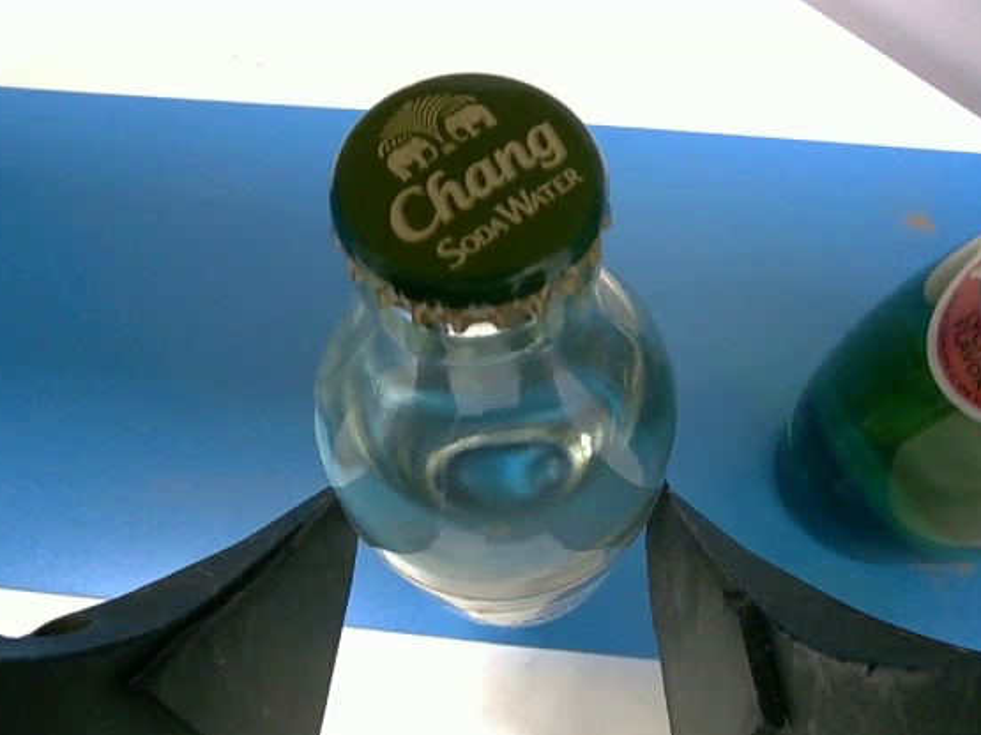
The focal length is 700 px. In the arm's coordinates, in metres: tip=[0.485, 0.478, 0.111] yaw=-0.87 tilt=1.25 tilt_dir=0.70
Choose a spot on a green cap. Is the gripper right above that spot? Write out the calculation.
Green cap: pixel (469, 193)
Going straight down, the gripper lands at: (500, 505)
Gap right in the picture ≈ 0.003 m
Gap up in the picture ≈ 0.005 m
Picture right, in the arm's axes = (cos(yaw), sin(yaw)) = (cos(-0.87), sin(-0.87)) = (0.645, -0.764)
Picture up, in the arm's axes = (-sin(yaw), cos(yaw)) = (0.764, 0.645)
Move = gap right · picture right + gap up · picture up = 0.003 · (0.645, -0.764) + 0.005 · (0.764, 0.645) = (0.006, 0.001) m
Goal = tip + move = (0.485, 0.478) + (0.006, 0.001) = (0.491, 0.479) m
Length of the move = √(0.006² + 0.001²) = 0.006 m
Lined up (within 0.02 m)? 0.006 < 0.02, so yes
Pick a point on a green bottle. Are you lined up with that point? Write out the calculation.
Green bottle: pixel (928, 444)
Going straight down, the gripper lands at: (500, 505)
Gap right in the picture ≈ 0.092 m
Gap up in the picture ≈ 0.011 m
Picture right, in the arm's axes = (cos(yaw), sin(yaw)) = (cos(-0.87), sin(-0.87)) = (0.645, -0.764)
Picture up, in the arm's axes = (-sin(yaw), cos(yaw)) = (0.764, 0.645)
Move = gap right · picture right + gap up · picture up = 0.092 · (0.645, -0.764) + 0.011 · (0.764, 0.645) = (0.068, -0.063) m
Goal = tip + move = (0.485, 0.478) + (0.068, -0.063) = (0.553, 0.415) m
Length of the move = √(0.068² + (-0.063)²) = 0.093 m
Lined up (within 0.02 m)? 0.093 ≥ 0.02, so no
